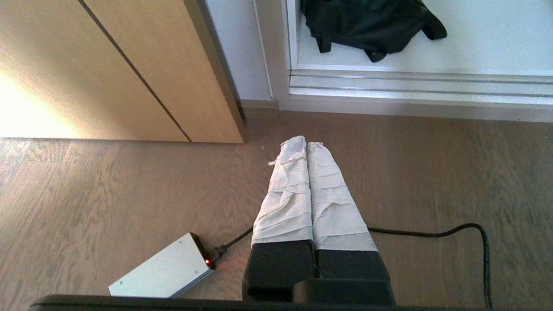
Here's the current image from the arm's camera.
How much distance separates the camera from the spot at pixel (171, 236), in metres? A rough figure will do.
0.72
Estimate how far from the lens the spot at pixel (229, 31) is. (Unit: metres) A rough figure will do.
0.59
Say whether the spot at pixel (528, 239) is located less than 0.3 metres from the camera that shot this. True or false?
false
